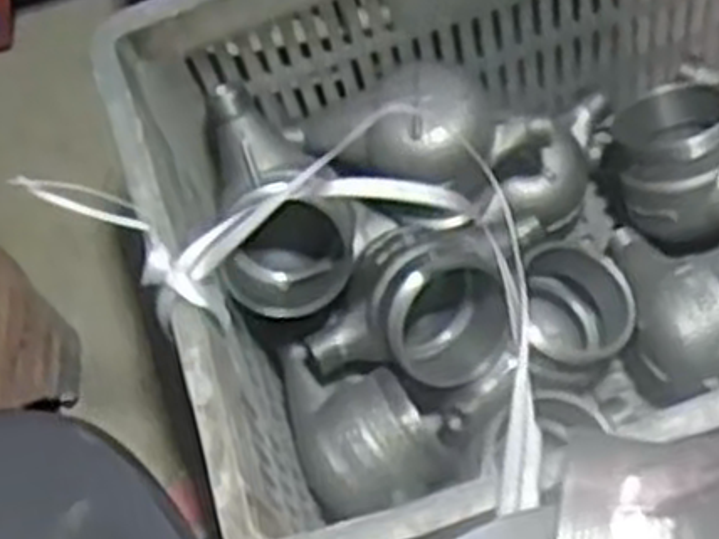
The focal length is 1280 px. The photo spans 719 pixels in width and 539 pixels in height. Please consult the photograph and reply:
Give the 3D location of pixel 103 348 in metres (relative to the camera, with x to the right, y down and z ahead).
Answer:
(-0.178, 0.055, 0.886)

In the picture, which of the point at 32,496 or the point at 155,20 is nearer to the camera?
the point at 32,496

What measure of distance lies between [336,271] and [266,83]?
0.11m

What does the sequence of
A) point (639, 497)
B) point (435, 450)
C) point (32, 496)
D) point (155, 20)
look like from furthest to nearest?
1. point (435, 450)
2. point (155, 20)
3. point (32, 496)
4. point (639, 497)

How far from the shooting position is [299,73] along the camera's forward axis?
2.400ft

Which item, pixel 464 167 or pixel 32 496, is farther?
pixel 464 167

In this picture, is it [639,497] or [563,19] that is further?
[563,19]

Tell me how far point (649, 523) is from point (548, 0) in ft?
1.65

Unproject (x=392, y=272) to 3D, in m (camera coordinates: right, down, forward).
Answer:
(0.018, 0.002, 0.724)

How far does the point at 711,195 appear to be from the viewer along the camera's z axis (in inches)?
30.41

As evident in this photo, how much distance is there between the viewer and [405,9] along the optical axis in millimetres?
725

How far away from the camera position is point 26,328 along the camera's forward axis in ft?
2.55

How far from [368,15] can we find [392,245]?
13.0cm

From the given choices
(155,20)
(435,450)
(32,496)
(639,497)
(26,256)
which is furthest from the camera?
(26,256)

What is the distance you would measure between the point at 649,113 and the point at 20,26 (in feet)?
1.63

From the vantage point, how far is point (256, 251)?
76.0 centimetres

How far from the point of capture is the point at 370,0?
0.71 meters

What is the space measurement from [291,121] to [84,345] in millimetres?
244

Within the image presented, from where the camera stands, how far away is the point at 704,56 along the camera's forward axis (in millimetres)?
839

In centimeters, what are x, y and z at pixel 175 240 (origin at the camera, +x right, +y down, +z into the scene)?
(-8.8, -1.4, 61.2)

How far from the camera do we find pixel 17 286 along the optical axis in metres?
0.77

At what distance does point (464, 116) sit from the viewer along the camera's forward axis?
724 mm

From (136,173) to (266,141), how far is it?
10.9cm
